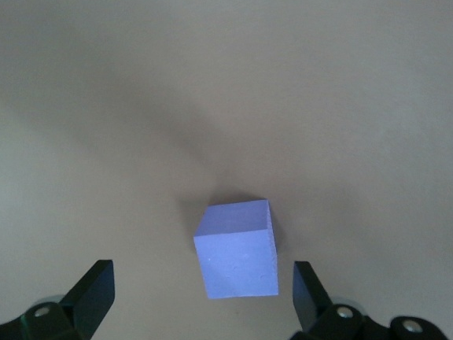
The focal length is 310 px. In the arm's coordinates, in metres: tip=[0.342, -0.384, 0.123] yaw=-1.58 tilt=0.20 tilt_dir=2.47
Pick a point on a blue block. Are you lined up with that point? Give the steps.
Blue block: at (233, 238)
Spot straight below the gripper: (229, 193)
Offset right in the image ≈ 0.010 m
Offset up in the image ≈ -0.011 m
Image right, in the arm's axes = (cos(yaw), sin(yaw)) = (cos(-1.58), sin(-1.58)) = (-0.009, -1.000)
Image up, in the arm's axes = (-sin(yaw), cos(yaw)) = (1.000, -0.009)
Move = offset right × image right + offset up × image up = 0.010 × (-0.009, -1.000) + (-0.011) × (1.000, -0.009) = (-0.011, -0.010) m
New position = tip + move = (0.342, -0.384) + (-0.011, -0.010) = (0.331, -0.394) m
Length of the move = √((-0.011)² + (-0.010)²) = 0.015 m
Lined up (within 0.02 m)? 0.015 < 0.02, so yes
